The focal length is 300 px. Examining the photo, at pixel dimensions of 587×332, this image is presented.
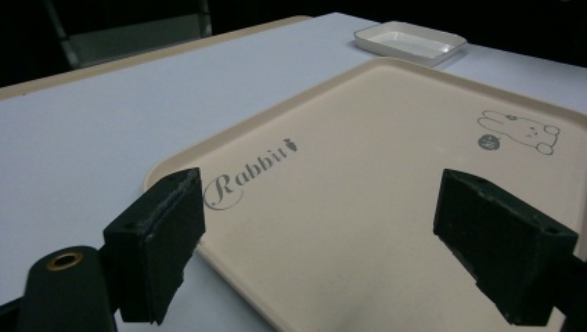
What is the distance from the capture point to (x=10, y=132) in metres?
0.280

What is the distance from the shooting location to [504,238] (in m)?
0.073

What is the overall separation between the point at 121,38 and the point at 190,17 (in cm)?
41.7

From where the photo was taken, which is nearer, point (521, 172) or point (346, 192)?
point (346, 192)

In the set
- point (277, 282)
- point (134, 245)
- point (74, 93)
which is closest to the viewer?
point (134, 245)

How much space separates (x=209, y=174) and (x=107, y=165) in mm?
90

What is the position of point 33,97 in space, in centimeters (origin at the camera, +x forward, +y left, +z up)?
(33.0, 28.7, 7.6)

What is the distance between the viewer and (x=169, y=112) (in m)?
0.319

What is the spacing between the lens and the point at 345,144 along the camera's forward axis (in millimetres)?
279

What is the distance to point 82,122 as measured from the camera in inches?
11.76

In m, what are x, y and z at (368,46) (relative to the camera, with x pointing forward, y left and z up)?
(0.477, -0.120, 0.191)

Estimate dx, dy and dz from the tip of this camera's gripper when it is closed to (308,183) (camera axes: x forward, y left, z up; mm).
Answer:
(124, -2, -6)

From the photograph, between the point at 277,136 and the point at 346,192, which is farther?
the point at 277,136

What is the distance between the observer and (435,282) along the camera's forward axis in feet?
0.583

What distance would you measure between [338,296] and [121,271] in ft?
0.436

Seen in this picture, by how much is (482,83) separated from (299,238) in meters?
0.324

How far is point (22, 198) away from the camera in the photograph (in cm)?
21.9

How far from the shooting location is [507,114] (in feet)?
1.093

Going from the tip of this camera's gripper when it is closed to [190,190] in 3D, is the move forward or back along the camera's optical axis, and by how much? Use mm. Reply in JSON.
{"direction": "back", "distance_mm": 26}

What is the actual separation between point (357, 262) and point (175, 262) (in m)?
0.135

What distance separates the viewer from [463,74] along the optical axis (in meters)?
0.425

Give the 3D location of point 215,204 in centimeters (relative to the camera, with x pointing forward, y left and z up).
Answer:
(21.8, 5.7, -2.7)

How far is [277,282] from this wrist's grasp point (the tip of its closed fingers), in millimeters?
88

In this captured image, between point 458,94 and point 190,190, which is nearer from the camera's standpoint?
point 190,190

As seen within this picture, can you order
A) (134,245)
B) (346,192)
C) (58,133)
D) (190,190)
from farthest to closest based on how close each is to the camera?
(58,133) > (346,192) > (190,190) > (134,245)

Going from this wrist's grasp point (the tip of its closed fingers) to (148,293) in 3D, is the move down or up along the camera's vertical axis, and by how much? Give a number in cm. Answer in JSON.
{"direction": "down", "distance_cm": 2.0}

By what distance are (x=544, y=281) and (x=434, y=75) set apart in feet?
1.269
